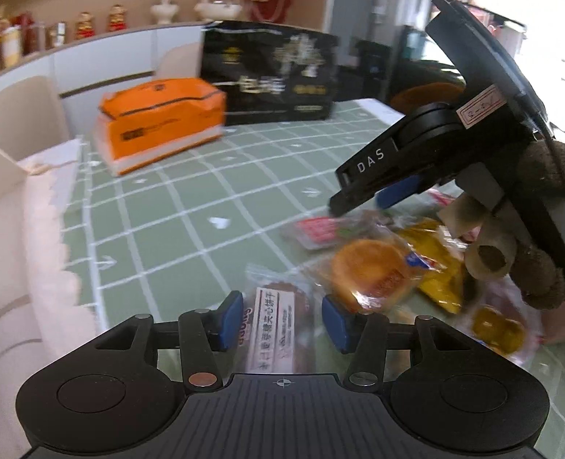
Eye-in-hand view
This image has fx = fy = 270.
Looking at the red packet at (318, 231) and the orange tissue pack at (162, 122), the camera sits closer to the red packet.
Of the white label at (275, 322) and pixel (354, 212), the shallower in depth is the white label at (275, 322).
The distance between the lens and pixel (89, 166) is 27.5 cm.
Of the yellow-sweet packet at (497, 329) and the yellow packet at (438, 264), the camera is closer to the yellow-sweet packet.
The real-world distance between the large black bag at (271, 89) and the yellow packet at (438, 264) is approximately 34.6 cm.
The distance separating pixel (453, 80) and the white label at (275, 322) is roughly 220.8 cm.
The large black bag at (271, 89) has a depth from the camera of 38.7 cm.
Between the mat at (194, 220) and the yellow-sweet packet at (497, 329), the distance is 25.6 cm.
